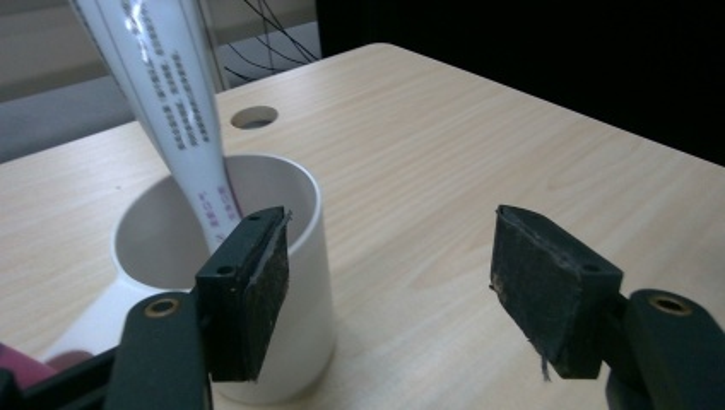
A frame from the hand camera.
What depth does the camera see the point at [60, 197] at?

30.2 centimeters

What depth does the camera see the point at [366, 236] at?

25.6 centimeters

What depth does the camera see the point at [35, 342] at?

20.5 centimeters

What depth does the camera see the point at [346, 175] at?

31.0 centimeters

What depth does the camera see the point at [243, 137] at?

36.2 centimeters

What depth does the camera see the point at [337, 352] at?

19.5 centimeters

